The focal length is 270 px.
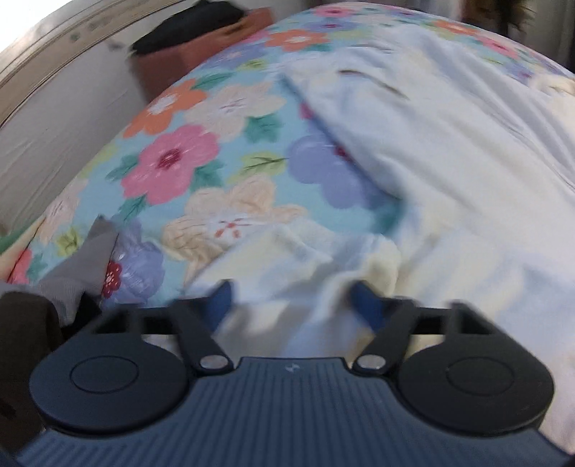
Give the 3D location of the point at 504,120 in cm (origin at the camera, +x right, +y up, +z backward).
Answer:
(35.3, 16.8, -31.4)

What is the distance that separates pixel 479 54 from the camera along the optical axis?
0.483 m

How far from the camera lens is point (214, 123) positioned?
407 mm

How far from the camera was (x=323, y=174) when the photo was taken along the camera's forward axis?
31.1 centimetres

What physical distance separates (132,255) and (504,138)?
21.04 inches

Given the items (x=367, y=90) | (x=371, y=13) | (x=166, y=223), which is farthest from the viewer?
(x=371, y=13)

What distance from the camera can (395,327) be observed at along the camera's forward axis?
0.077 meters

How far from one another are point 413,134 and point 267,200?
20.3 cm

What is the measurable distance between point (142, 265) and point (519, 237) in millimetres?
421

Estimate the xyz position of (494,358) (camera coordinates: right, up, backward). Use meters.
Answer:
(0.056, -0.038, -0.050)

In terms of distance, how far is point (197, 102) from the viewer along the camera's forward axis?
45.7 cm

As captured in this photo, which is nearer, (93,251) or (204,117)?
(93,251)

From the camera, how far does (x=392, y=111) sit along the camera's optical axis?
1.076 ft

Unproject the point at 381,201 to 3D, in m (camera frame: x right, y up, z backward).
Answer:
(0.096, 0.021, -0.275)

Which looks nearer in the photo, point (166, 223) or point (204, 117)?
point (166, 223)

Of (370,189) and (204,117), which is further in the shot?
(204,117)

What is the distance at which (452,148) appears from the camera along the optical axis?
11.25 inches

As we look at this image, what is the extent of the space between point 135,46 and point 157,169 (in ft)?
2.018

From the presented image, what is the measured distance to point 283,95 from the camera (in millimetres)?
420

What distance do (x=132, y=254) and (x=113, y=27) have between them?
2.697 feet

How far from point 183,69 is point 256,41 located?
0.696ft

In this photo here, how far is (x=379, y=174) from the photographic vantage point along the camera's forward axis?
283 millimetres

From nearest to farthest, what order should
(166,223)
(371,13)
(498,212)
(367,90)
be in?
(498,212) < (166,223) < (367,90) < (371,13)
